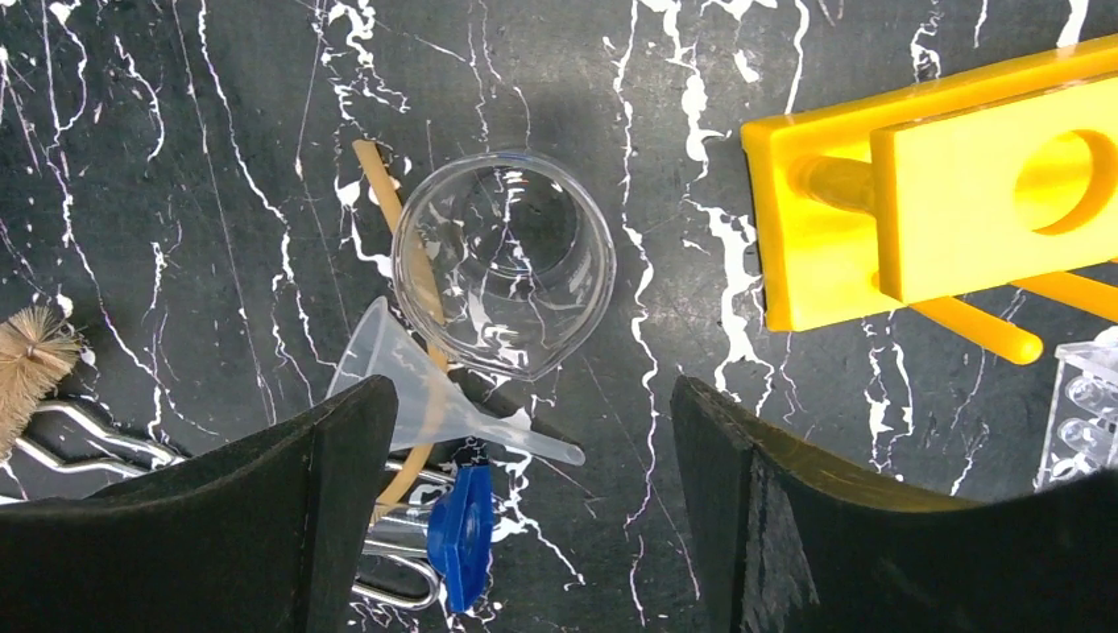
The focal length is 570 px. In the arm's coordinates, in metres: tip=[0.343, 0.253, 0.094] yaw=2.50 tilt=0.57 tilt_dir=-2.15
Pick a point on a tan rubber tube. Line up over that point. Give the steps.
Tan rubber tube: at (371, 158)
Spot straight below the gripper: (545, 308)
Offset right in the image ≈ -0.060 m
Offset up in the image ≈ 0.057 m
Image right, in the arm's axes = (cos(yaw), sin(yaw)) = (cos(2.50), sin(2.50)) = (-0.801, 0.598)
Image up, in the arm's axes = (-sin(yaw), cos(yaw)) = (-0.598, -0.801)
Move = offset right · image right + offset up · image up = -0.060 · (-0.801, 0.598) + 0.057 · (-0.598, -0.801) = (0.014, -0.082) m
New position = tip + move = (0.343, 0.253) + (0.014, -0.082) = (0.357, 0.171) m
Distance to move = √(0.014² + (-0.082)²) = 0.083 m
Lined up before the move (within 0.02 m)? 0.083 ≥ 0.02, so no
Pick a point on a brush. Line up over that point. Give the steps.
Brush: at (40, 348)
Spot straight below the gripper: (545, 308)
Offset right in the image ≈ -0.186 m
Offset up in the image ≈ -0.009 m
Image right, in the arm's axes = (cos(yaw), sin(yaw)) = (cos(2.50), sin(2.50)) = (-0.801, 0.598)
Image up, in the arm's axes = (-sin(yaw), cos(yaw)) = (-0.598, -0.801)
Move = offset right · image right + offset up · image up = -0.186 · (-0.801, 0.598) + (-0.009) · (-0.598, -0.801) = (0.154, -0.104) m
New position = tip + move = (0.343, 0.253) + (0.154, -0.104) = (0.497, 0.149) m
Distance to move = √(0.154² + (-0.104)²) = 0.186 m
Lined up before the move (within 0.02 m)? 0.186 ≥ 0.02, so no
